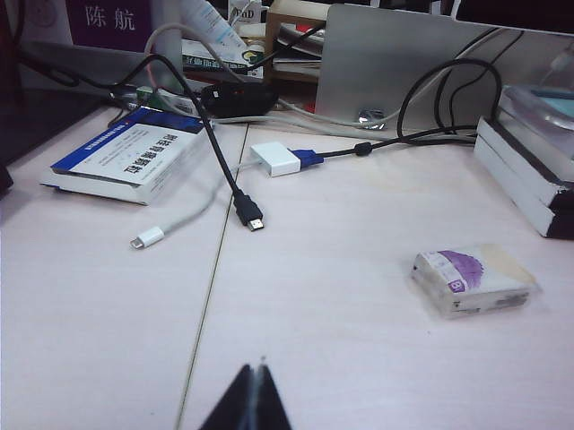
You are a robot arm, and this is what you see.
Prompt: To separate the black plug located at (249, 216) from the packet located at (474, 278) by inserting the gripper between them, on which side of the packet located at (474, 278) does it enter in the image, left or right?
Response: left

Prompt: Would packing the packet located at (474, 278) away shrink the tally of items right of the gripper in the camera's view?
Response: yes

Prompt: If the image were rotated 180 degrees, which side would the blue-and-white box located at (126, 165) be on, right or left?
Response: right

